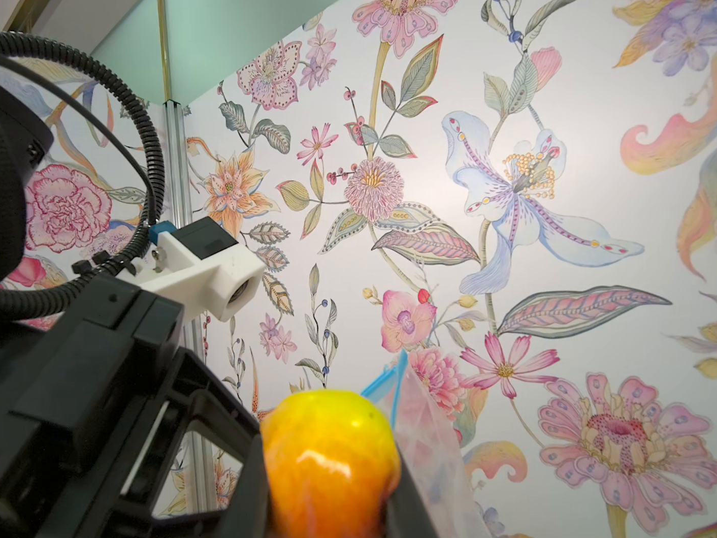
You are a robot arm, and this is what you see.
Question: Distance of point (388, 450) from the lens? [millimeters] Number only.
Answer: 73

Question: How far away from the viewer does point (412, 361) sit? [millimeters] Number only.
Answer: 490

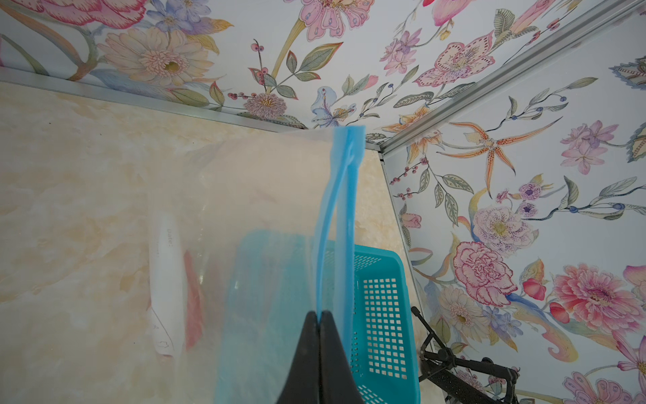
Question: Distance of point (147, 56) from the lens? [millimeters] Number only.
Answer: 327

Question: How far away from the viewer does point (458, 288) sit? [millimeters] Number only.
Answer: 641

